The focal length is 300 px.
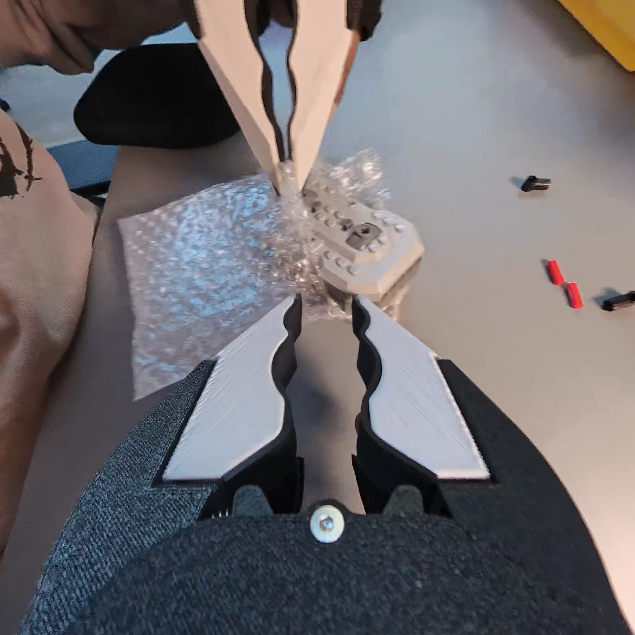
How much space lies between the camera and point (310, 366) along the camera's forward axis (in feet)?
0.61

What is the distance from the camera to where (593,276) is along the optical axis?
0.18m

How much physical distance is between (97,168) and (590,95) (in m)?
0.52

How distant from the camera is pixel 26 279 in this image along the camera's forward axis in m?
0.21

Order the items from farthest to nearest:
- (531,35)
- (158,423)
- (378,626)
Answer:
(531,35) > (158,423) > (378,626)

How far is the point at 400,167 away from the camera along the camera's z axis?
0.782ft

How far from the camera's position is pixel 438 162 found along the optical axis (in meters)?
0.23

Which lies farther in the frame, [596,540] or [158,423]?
[596,540]

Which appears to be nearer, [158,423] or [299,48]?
[158,423]

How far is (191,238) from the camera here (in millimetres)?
238

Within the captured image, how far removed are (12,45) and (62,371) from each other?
27.6 cm

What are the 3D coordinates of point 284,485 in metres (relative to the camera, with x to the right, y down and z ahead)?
(-0.017, 0.091, 0.162)

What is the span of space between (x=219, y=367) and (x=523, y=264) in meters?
0.19

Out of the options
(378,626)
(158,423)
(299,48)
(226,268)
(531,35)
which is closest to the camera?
(378,626)

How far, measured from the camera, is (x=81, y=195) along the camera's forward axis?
40.3 cm

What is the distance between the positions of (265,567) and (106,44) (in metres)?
0.41

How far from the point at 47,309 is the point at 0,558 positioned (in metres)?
0.15

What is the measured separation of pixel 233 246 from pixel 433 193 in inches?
5.99

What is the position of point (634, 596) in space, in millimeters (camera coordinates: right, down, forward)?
(136, 120, 119)

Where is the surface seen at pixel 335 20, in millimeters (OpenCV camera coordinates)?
(8, -115, 122)

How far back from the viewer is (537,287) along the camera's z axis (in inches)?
7.13

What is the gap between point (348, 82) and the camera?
0.951 ft
